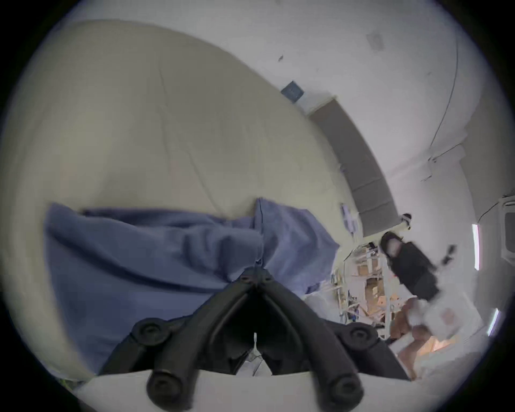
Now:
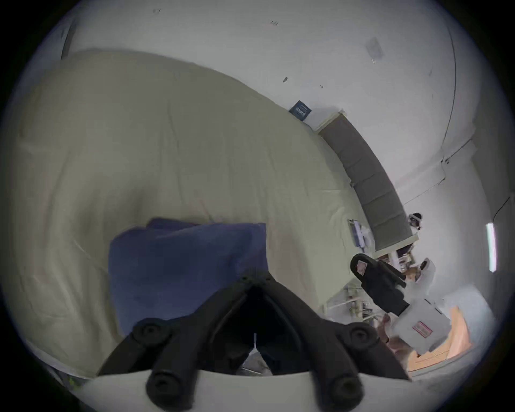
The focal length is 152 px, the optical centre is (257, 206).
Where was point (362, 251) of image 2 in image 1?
[352, 236]
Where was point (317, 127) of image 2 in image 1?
[308, 110]
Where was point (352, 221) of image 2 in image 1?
[341, 205]
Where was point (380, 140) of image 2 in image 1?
[370, 131]
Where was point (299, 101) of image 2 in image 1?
[293, 82]
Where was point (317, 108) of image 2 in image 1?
[310, 91]
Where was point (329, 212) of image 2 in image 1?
[321, 192]
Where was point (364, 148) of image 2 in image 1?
[356, 134]
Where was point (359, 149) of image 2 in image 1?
[350, 135]
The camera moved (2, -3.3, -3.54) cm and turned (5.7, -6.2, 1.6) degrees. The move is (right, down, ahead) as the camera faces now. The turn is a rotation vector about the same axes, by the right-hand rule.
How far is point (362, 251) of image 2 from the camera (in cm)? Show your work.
Same point in image 1: (352, 236)
Lens distortion: too large to triangulate
Depth ≈ 65.5 cm
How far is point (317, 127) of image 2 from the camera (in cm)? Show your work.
Same point in image 1: (308, 110)
Lens distortion: too large to triangulate
Depth ≈ 126.2 cm
